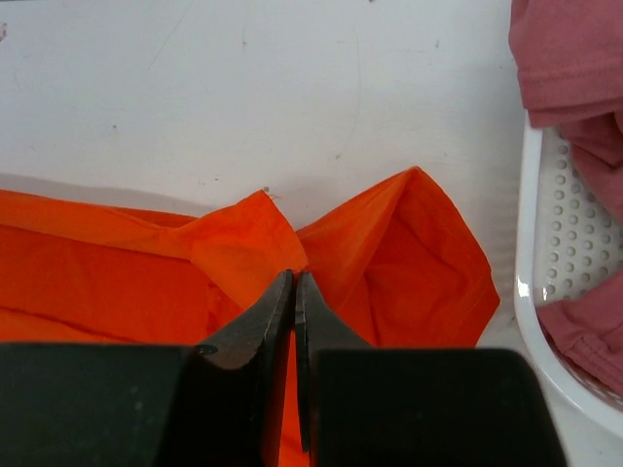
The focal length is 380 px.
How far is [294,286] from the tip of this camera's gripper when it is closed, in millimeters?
18

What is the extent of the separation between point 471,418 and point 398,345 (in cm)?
28.2

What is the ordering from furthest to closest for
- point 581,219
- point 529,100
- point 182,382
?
point 581,219 → point 529,100 → point 182,382

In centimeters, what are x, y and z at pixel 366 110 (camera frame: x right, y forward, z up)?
(4.9, 34.4, 11.6)

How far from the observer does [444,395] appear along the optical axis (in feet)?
0.10

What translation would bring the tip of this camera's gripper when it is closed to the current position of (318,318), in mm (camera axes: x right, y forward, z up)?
(8, -54, -3)

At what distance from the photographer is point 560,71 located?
0.645 ft

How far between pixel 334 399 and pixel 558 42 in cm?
23.3

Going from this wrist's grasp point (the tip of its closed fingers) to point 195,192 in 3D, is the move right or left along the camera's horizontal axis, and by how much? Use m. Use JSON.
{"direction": "left", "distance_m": 0.111}

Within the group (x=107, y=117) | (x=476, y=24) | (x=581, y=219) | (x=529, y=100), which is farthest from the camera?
(x=107, y=117)

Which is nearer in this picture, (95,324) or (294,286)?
(294,286)

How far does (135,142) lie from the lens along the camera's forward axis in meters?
0.41

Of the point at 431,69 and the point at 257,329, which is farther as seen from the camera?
the point at 431,69

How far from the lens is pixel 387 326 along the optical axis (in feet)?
0.99

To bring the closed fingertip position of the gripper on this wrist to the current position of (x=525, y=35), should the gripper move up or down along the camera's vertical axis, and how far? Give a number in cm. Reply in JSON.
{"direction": "up", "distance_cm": 12.5}

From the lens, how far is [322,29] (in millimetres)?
370

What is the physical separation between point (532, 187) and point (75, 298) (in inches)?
16.82

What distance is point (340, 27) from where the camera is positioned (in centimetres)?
36.5

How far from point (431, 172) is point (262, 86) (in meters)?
0.19

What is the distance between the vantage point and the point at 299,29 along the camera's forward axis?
0.38 m

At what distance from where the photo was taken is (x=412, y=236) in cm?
30.5

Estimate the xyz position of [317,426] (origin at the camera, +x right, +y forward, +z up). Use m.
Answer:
(0.000, 0.029, -0.015)

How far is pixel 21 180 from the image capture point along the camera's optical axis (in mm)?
457

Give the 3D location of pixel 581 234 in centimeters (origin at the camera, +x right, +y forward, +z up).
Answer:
(19.8, 27.7, 0.3)

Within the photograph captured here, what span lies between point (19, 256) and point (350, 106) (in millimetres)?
406

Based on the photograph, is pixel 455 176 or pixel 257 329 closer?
pixel 257 329

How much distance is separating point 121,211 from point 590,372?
0.39 meters
